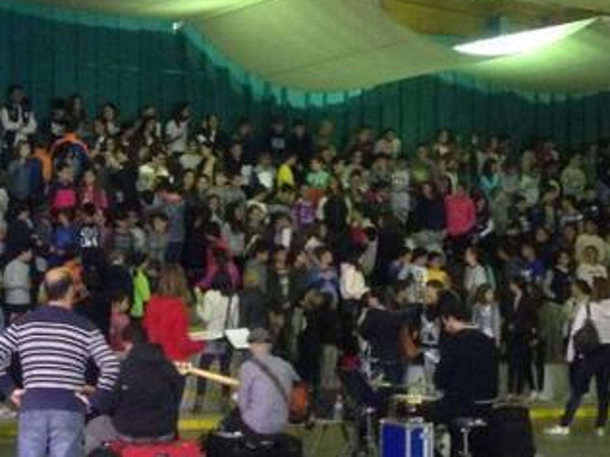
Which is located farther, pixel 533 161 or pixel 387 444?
pixel 533 161

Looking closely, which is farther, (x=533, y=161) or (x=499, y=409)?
(x=533, y=161)

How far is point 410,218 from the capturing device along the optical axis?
20.8m

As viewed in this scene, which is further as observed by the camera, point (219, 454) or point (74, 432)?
point (219, 454)

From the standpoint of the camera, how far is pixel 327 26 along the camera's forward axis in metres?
19.4

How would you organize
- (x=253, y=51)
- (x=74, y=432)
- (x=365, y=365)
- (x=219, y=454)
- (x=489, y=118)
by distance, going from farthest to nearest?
(x=489, y=118), (x=253, y=51), (x=365, y=365), (x=219, y=454), (x=74, y=432)

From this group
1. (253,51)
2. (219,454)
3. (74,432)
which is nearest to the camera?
(74,432)

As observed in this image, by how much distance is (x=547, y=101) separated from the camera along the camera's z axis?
26837 mm

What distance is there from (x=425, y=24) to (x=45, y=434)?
55.9 feet

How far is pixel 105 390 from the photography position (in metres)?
7.96

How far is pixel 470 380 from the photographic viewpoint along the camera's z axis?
10433mm

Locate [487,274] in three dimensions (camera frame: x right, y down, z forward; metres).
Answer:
(2.19, 0.56, 18.63)

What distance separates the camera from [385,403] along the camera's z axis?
35.1ft

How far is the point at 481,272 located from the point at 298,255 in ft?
8.51

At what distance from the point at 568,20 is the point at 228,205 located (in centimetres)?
568

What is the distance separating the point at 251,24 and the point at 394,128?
5161 mm

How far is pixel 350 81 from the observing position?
21.1 m

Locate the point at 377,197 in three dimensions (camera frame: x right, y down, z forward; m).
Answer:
(0.95, -0.41, 20.33)

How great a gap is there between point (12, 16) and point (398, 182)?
5.92 meters

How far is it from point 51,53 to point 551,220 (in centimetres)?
770

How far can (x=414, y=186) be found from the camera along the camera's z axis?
21.2m

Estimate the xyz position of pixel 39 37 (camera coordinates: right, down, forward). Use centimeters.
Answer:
(-378, -274, 2113)

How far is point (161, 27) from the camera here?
73.8 feet
